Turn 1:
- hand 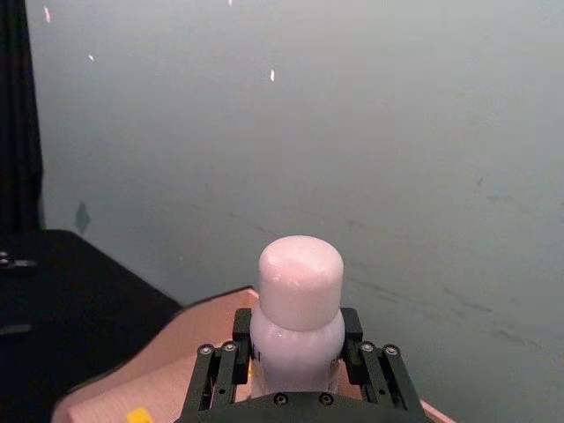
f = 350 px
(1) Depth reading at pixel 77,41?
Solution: 0.651 meters
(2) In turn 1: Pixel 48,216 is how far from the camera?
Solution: 0.878 meters
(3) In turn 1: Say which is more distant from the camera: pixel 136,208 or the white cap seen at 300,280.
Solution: Pixel 136,208
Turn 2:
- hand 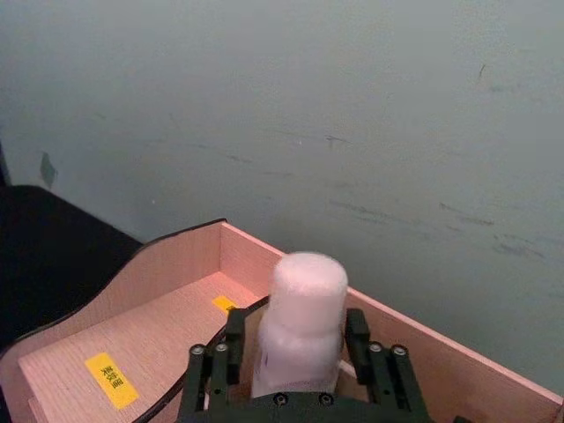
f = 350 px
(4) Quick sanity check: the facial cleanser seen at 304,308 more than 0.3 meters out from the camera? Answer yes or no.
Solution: No
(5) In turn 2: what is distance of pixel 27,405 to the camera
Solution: 0.243 meters
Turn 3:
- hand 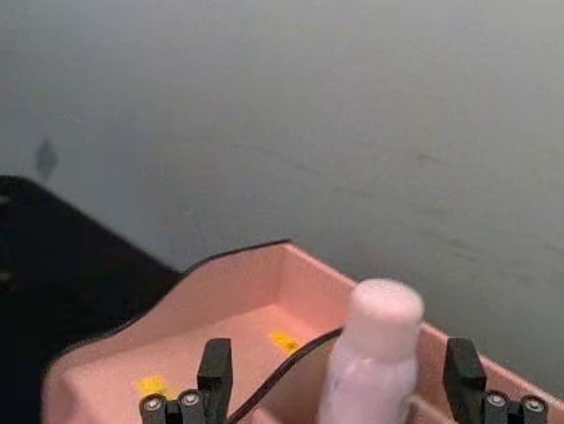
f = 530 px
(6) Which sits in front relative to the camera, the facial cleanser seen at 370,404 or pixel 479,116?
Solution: The facial cleanser seen at 370,404
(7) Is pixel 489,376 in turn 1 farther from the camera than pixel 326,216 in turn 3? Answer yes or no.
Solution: No
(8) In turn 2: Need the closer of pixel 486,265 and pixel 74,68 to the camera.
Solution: Pixel 486,265
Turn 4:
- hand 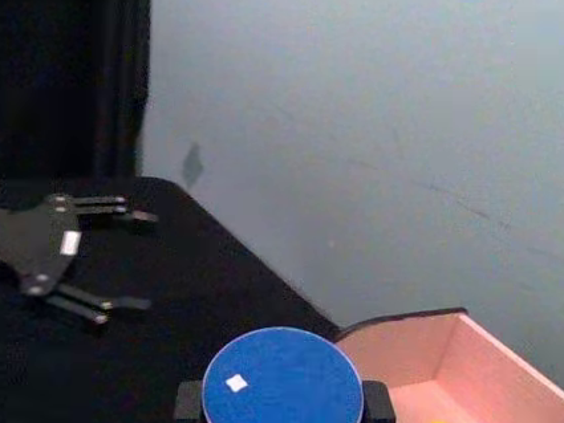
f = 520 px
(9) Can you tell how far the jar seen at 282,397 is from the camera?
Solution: 0.146 meters
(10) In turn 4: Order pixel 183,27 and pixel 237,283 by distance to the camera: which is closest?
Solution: Pixel 237,283
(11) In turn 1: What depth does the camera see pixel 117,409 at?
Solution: 0.266 meters
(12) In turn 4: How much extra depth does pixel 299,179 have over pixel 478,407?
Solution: 0.271 meters
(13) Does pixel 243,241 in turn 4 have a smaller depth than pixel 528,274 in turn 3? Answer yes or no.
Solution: No
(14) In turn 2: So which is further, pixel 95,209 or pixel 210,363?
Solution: Pixel 95,209
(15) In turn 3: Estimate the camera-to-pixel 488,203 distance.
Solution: 0.384 meters
